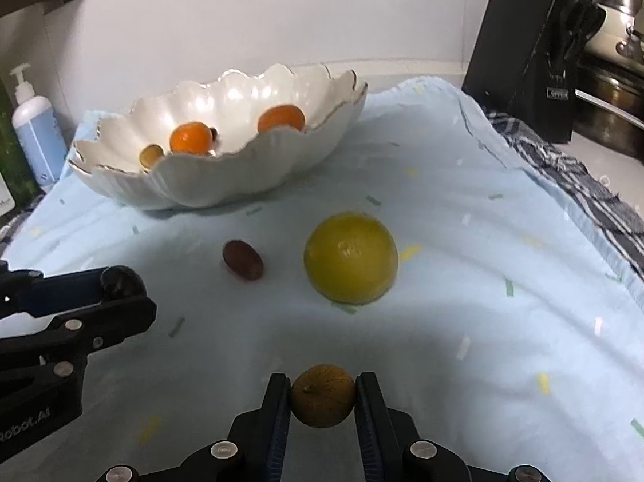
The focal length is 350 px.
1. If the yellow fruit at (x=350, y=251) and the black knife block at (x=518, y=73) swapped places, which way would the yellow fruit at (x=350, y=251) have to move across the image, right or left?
right
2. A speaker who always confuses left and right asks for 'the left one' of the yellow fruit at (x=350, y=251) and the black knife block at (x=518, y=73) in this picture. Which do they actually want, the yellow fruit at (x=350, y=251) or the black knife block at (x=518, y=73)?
the black knife block
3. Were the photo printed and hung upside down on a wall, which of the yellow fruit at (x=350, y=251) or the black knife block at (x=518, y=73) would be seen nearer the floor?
the black knife block
